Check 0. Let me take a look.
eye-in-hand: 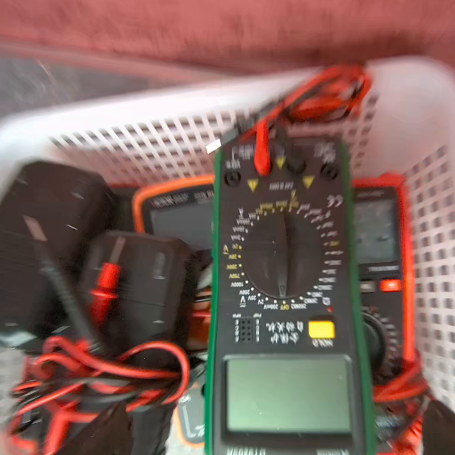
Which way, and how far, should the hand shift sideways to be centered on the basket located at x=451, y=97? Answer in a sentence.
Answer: Centering the tool tip on the basket located at x=451, y=97 calls for a sideways translation of 110mm right.
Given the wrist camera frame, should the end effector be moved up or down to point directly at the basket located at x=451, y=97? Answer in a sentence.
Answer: Going by the hand-eye camera, the hand must shift toward the basket located at x=451, y=97 up.
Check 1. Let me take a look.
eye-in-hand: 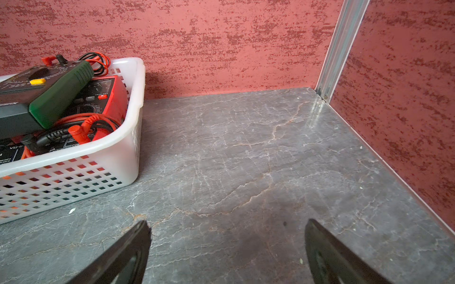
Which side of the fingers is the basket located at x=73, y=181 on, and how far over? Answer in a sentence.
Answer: The side-to-side move that centers the gripper on the basket located at x=73, y=181 is 174mm left.
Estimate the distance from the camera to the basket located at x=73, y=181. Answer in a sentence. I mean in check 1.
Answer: The basket located at x=73, y=181 lies at roughly 183mm from the camera.
